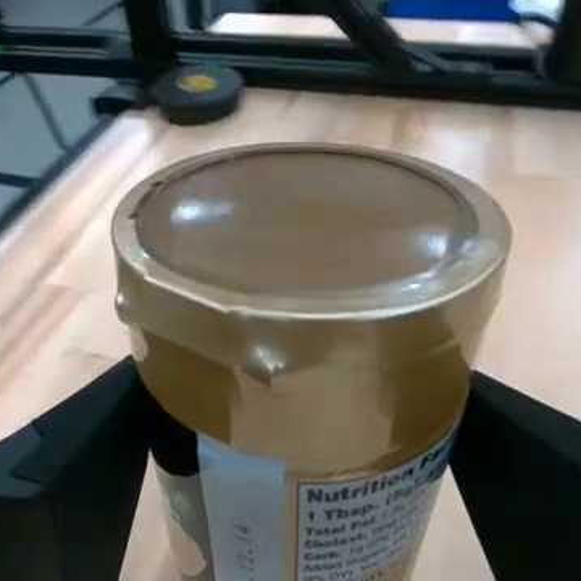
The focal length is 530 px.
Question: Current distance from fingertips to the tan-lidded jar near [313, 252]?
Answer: 4.3 centimetres

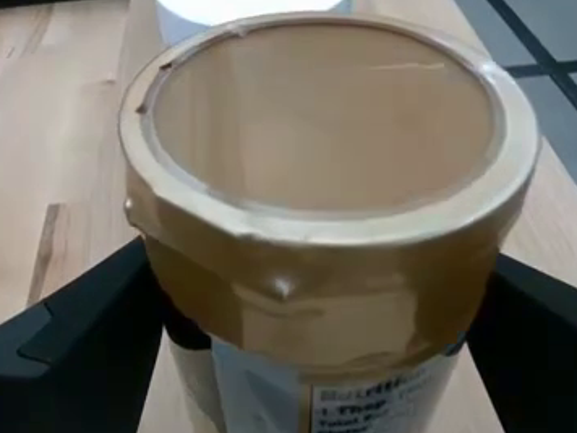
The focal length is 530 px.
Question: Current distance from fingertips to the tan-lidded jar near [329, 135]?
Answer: 3.0 centimetres

